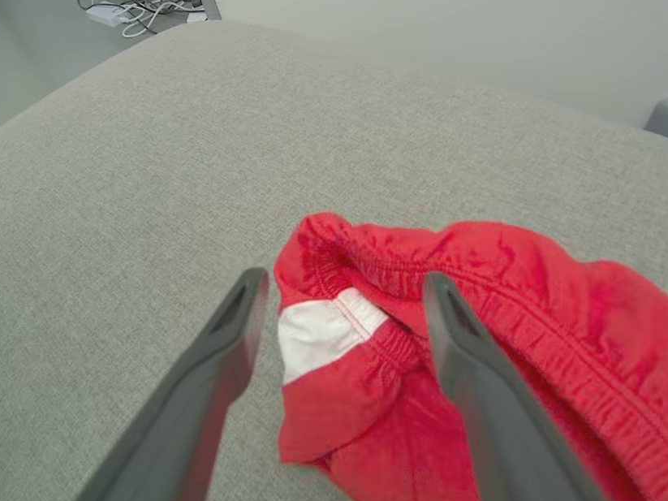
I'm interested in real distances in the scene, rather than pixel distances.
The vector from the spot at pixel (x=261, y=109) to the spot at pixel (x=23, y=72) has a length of 168.7 cm.
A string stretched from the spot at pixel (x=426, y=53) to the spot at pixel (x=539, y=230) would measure 53.8 cm.
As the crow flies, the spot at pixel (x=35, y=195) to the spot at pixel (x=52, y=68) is 152.3 cm.
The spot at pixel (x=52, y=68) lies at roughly 147.5 cm from the camera.
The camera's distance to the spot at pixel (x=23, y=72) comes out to 150.5 cm.
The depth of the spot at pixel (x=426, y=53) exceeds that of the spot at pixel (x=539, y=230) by 43.2 cm.
